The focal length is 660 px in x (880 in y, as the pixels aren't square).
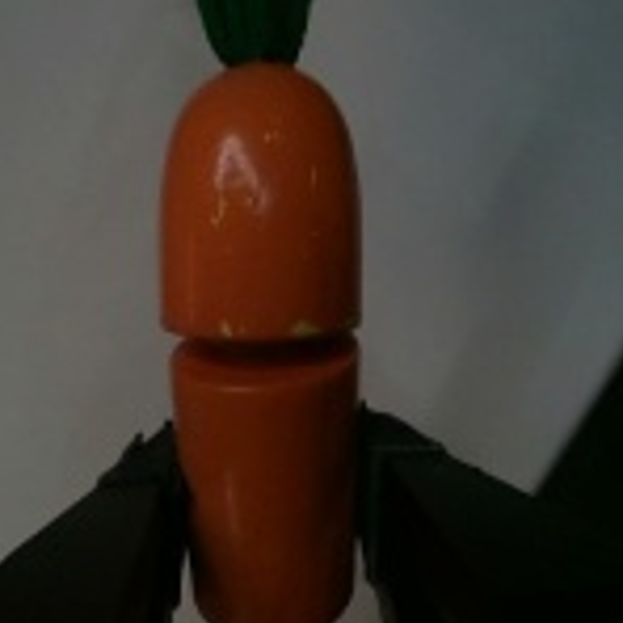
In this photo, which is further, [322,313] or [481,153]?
[481,153]

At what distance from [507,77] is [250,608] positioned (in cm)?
15.7

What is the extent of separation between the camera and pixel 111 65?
0.251m

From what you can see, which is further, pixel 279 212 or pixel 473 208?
pixel 473 208

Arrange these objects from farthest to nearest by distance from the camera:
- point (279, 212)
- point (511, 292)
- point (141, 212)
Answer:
1. point (141, 212)
2. point (511, 292)
3. point (279, 212)

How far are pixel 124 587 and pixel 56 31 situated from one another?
0.728 feet

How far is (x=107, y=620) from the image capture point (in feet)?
0.243

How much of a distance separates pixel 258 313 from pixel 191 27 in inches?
6.53

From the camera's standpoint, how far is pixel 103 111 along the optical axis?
25.1cm

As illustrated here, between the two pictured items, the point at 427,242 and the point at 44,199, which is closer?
the point at 427,242

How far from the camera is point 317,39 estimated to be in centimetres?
23.0

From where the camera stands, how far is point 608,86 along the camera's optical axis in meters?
0.207

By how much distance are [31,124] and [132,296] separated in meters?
0.071

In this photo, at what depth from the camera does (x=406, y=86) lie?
22.3 cm

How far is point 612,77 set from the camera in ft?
0.680

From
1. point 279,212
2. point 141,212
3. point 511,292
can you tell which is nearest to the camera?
point 279,212

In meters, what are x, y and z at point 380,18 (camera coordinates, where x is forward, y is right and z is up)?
(0.225, 0.022, 0.072)

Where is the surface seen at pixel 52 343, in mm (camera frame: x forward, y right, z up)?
(256, -104, -9)

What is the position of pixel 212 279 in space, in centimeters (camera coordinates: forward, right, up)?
(10.1, -1.5, 0.4)

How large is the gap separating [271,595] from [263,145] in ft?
0.177

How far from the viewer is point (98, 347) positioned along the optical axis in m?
0.250

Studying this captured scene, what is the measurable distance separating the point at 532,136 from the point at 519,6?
30 mm

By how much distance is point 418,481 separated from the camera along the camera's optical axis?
10.6 cm
